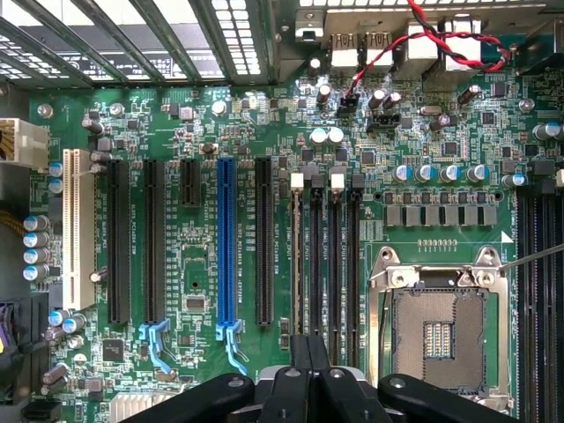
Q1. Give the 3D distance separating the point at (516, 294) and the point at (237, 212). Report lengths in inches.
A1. 6.4 in

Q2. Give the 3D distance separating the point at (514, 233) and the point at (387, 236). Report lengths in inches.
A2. 2.8 in

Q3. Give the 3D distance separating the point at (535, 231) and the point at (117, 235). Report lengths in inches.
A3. 9.2 in

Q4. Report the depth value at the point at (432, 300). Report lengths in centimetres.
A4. 19.1 cm

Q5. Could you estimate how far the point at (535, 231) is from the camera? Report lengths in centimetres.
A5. 18.9 cm

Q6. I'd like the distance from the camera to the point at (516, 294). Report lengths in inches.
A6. 7.5 in

